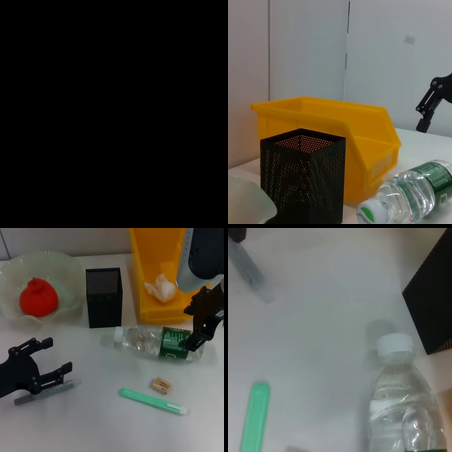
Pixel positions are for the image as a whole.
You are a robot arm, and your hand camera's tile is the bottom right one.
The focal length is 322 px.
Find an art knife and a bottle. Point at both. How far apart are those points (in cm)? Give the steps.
Art knife: pixel (252, 430), depth ~ 26.3 cm
Bottle: pixel (409, 425), depth ~ 23.8 cm
Gap in the image plane ~ 12.4 cm
Depth gap = 26.3 - 23.8 = 2.5 cm
Straight-line distance = sqrt(gap in the image plane**2 + depth gap**2) = sqrt(12.4**2 + 2.5**2) = 12.6 cm
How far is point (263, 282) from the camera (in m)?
0.304
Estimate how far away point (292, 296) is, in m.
0.307
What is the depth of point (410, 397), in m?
0.251
